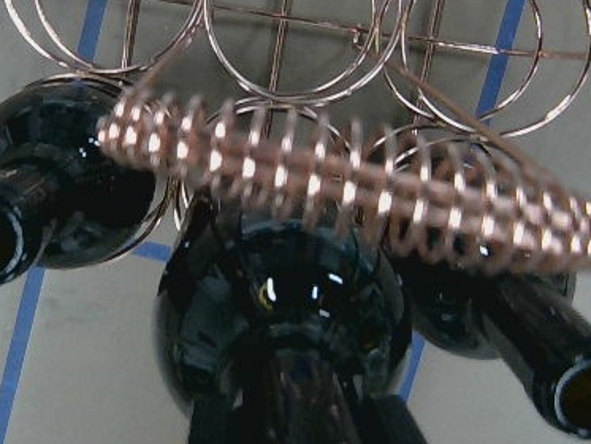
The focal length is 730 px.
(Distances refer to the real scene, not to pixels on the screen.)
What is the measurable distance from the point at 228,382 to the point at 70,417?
32.5cm

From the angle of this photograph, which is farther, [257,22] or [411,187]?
[257,22]

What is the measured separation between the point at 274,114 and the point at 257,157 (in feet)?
1.068

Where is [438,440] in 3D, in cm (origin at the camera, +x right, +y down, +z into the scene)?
(9.0, 13.8, 48.4)

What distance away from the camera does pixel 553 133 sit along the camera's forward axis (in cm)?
44.9

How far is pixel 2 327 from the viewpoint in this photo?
0.444 metres

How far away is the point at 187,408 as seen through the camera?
20.1 cm

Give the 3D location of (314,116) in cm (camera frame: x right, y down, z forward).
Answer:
(1.0, -5.7, 39.2)

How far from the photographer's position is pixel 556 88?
44.3cm

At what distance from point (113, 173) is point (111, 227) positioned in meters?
0.022

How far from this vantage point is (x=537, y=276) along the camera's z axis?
254mm

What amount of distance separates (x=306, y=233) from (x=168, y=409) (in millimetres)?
302

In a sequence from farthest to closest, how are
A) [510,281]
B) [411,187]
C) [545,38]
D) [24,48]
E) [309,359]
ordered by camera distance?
[545,38], [24,48], [510,281], [309,359], [411,187]

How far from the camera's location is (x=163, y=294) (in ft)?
0.688

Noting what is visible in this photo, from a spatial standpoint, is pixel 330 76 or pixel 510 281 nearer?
pixel 510 281

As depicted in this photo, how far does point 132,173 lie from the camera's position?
275 mm

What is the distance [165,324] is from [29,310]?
0.270 metres

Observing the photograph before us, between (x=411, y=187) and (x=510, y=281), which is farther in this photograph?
(x=510, y=281)

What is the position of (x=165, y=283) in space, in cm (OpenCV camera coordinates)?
(-3.7, 1.8, 21.1)

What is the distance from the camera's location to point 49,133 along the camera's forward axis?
257mm

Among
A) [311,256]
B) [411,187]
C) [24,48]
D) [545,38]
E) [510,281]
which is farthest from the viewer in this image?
[545,38]

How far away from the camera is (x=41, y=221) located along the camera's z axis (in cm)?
19.2

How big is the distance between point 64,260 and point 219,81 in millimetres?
182
